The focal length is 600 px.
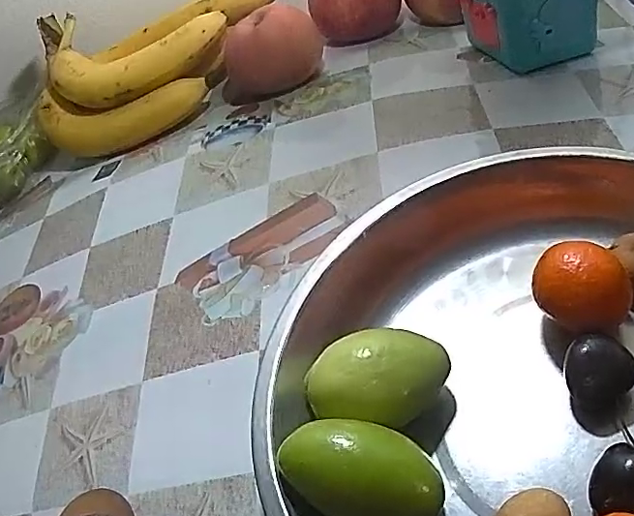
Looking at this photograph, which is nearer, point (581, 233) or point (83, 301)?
point (581, 233)

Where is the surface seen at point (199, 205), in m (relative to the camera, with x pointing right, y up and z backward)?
(-0.073, 0.035, -0.368)

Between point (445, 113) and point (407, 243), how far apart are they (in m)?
0.128

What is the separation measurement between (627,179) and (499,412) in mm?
122

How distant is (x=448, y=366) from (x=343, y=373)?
40 mm

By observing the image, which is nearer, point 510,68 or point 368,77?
point 510,68

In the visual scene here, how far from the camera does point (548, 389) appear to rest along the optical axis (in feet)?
0.688

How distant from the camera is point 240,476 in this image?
0.754ft

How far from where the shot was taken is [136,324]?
1.038 feet

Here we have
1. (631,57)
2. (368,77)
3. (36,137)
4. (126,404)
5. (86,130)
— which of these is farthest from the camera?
(36,137)

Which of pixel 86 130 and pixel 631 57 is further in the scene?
pixel 86 130

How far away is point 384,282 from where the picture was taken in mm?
257

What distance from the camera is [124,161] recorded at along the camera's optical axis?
45.3cm

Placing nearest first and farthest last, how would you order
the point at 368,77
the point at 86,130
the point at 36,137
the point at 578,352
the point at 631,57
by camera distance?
1. the point at 578,352
2. the point at 631,57
3. the point at 368,77
4. the point at 86,130
5. the point at 36,137

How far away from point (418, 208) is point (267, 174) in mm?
131

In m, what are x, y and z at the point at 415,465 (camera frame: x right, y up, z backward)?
(0.031, -0.066, -0.179)

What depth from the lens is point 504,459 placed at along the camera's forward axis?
7.74 inches

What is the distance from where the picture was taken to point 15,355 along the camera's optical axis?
1.133ft

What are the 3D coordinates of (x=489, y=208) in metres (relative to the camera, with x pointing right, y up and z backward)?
(0.076, 0.024, -0.263)

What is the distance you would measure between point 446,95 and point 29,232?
12.75 inches

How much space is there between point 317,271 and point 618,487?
145 millimetres

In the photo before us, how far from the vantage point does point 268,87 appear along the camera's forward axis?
427 millimetres

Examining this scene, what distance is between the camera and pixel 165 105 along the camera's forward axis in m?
0.442
